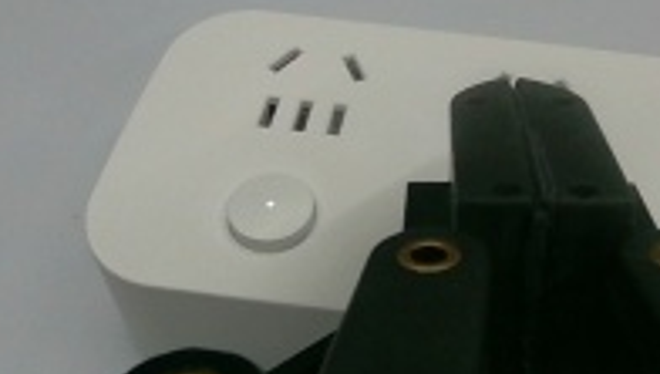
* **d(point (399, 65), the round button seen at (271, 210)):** 0.043 m.
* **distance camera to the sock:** Sock not found.
